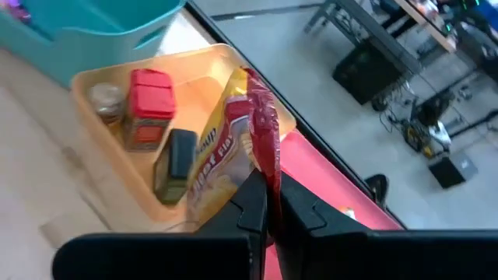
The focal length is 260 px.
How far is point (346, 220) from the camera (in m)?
0.06
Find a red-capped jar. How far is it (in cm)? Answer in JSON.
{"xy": [151, 98], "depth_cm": 27.6}
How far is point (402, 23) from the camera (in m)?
2.63
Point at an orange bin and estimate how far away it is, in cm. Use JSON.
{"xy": [199, 69], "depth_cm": 43.1}
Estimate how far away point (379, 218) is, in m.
0.40
